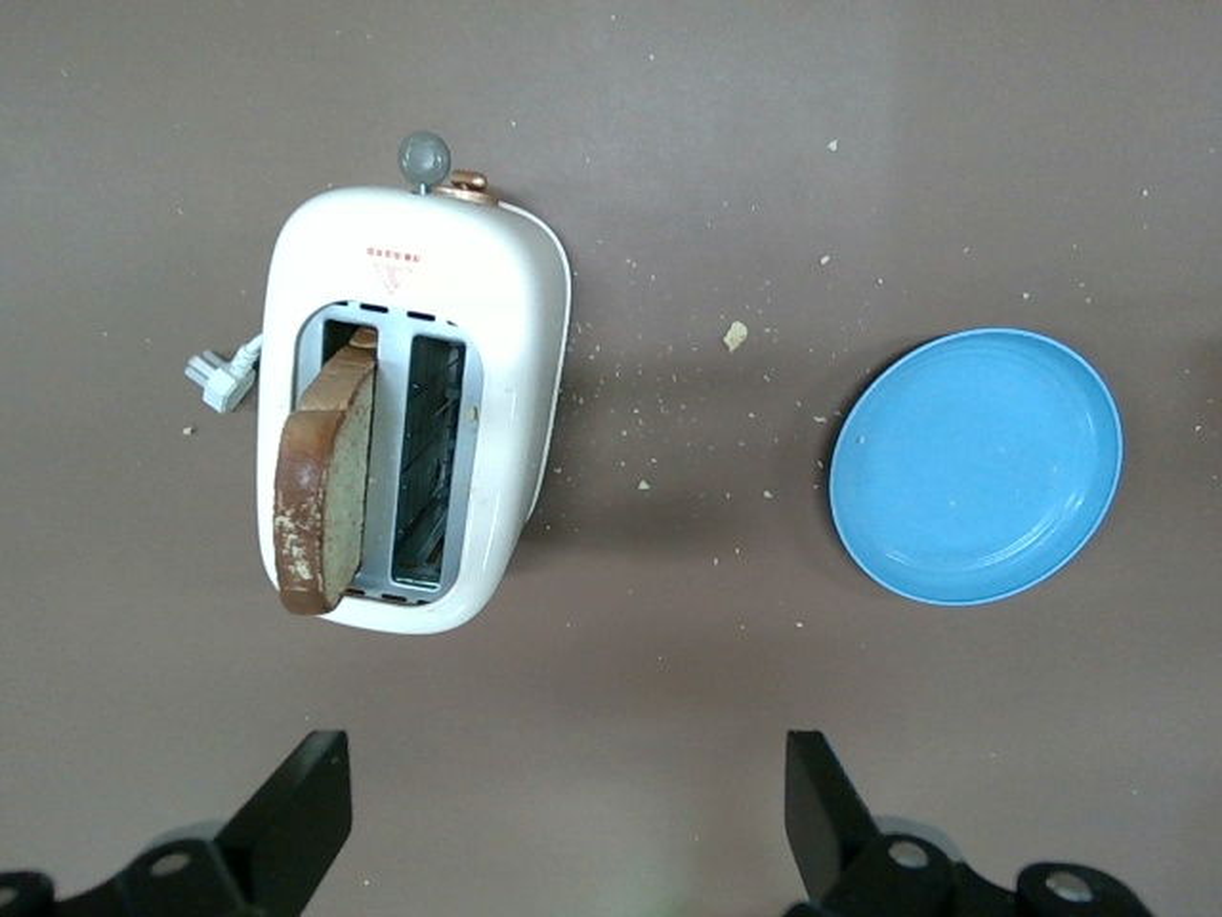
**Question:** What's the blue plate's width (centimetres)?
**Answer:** 19.9 cm.

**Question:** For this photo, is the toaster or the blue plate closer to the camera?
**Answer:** The toaster.

